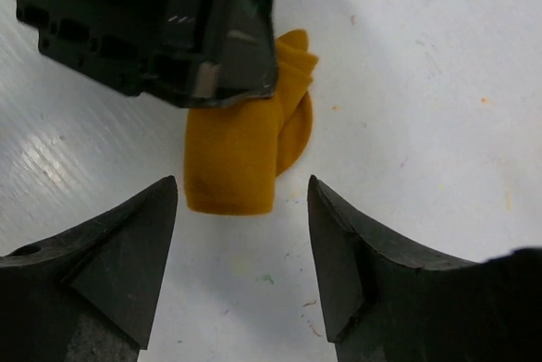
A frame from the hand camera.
**Distance of the mustard sock from the lens?**
173 mm

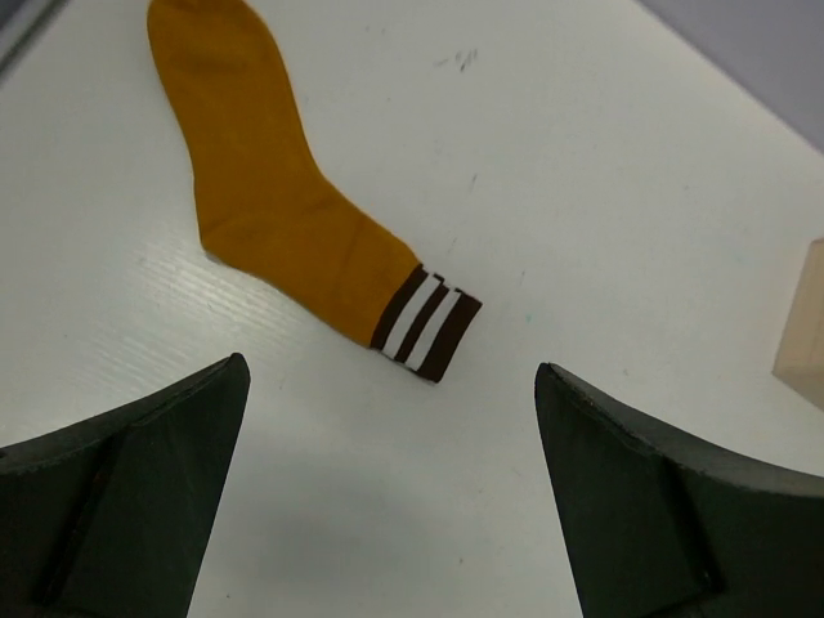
**Distance of the striped cuff from the lens?**
375 mm

